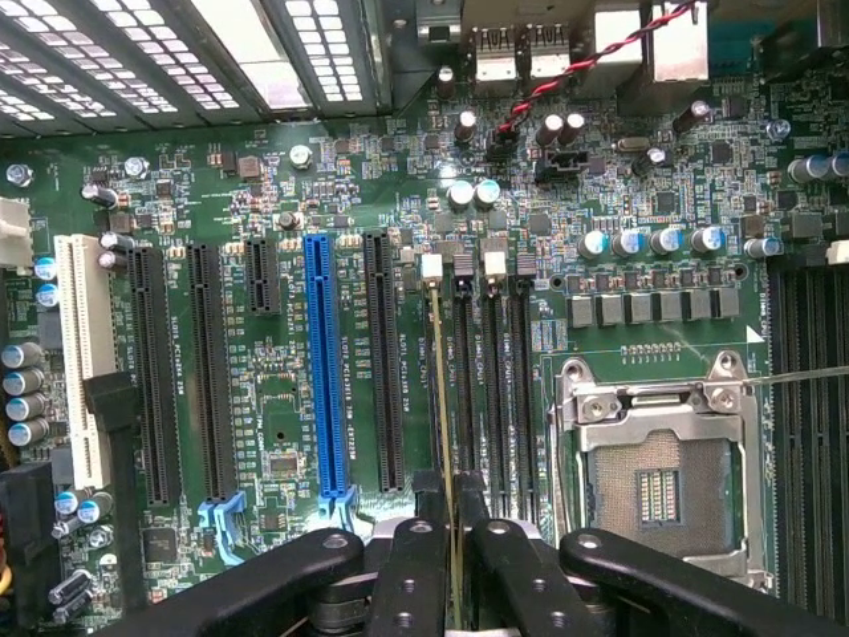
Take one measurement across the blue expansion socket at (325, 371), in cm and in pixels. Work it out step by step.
Real size ≈ 9.1 cm
Endpoints: (315, 235), (336, 500)
Size in pixels = √((336 - 315)² + (500 - 235)²) = 266 px
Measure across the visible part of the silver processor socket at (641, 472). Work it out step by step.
Real size ≈ 7.1 cm
Endpoints: (568, 477), (760, 466)
Size in pixels = √((760 - 568)² + (477 - 466)²) = 192 px
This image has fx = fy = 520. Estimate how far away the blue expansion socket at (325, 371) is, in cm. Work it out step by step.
Depth = focal length × real size / size in pixels = 520 × 9.1 / 266 = 17.8 cm
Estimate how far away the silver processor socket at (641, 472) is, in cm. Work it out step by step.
Depth = focal length × real size / size in pixels = 520 × 7.1 / 192 = 19.2 cm
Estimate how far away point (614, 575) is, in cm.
9.2
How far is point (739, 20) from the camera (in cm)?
16.8
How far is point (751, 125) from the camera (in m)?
0.187
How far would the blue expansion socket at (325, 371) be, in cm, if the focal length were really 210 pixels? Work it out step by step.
Depth = focal length × real size / size in pixels = 210 × 9.1 / 266 = 7.2 cm
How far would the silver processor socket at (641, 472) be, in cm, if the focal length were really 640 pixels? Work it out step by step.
Depth = focal length × real size / size in pixels = 640 × 7.1 / 192 = 23.7 cm
